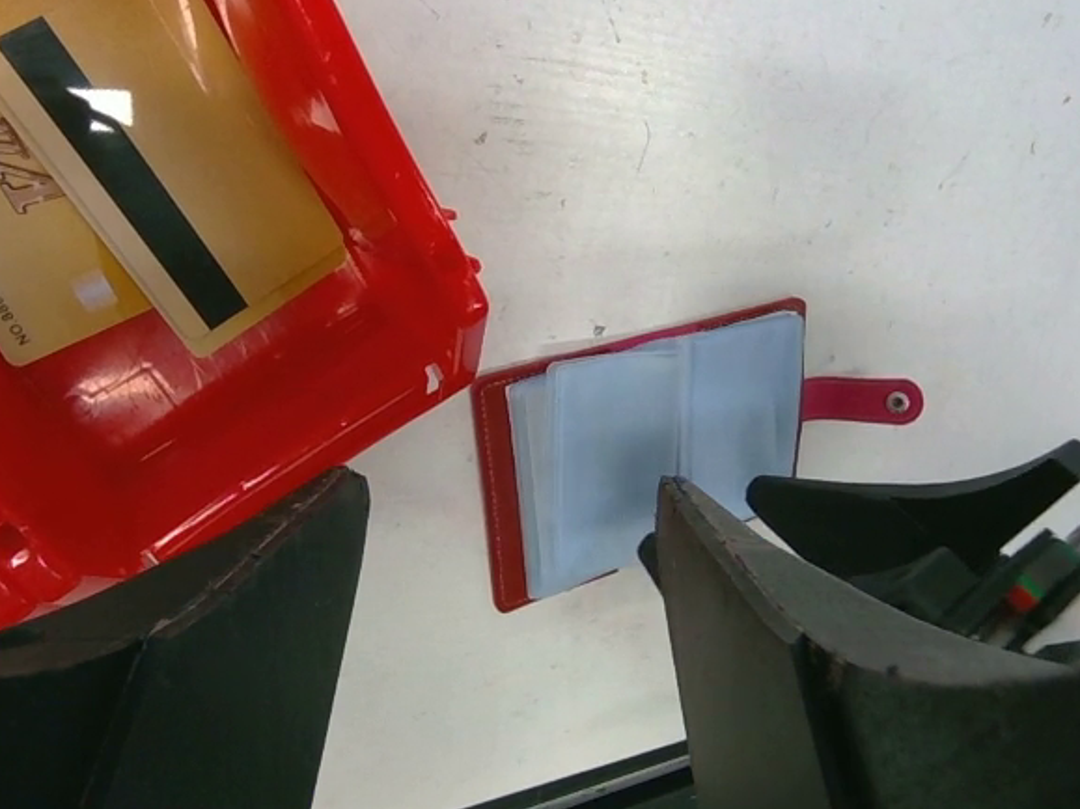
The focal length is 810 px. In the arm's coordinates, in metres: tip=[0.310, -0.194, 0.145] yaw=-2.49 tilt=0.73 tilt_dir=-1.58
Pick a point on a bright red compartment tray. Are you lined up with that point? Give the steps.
Bright red compartment tray: pixel (58, 470)
Going straight down, the gripper lands at: (326, 330)
Error right in the picture: about -0.079 m
Error up in the picture: about -0.023 m
Picture right, in the arm's axes = (cos(yaw), sin(yaw)) = (cos(-2.49), sin(-2.49)) = (-0.795, -0.606)
Picture up, in the arm's axes = (-sin(yaw), cos(yaw)) = (0.606, -0.795)
Move = error right * picture right + error up * picture up = -0.079 * (-0.795, -0.606) + (-0.023) * (0.606, -0.795) = (0.049, 0.066) m
Goal = tip + move = (0.310, -0.194) + (0.049, 0.066) = (0.359, -0.128) m
Distance to move = sqrt(0.049^2 + 0.066^2) = 0.082 m
Lined up (within 0.02 m)? 0.082 >= 0.02, so no
